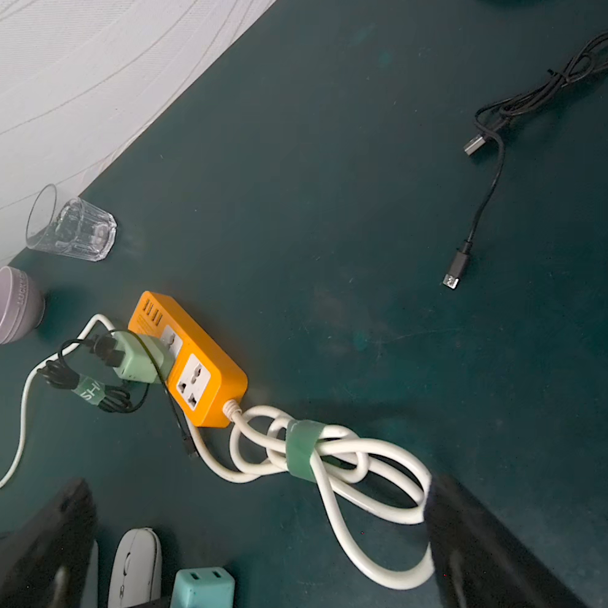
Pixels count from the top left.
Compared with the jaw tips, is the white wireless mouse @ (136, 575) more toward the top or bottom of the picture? bottom
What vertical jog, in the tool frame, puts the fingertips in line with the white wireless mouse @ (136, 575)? down: 292 mm
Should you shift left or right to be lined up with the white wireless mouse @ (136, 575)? left
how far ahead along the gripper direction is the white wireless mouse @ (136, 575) roughly 143 mm
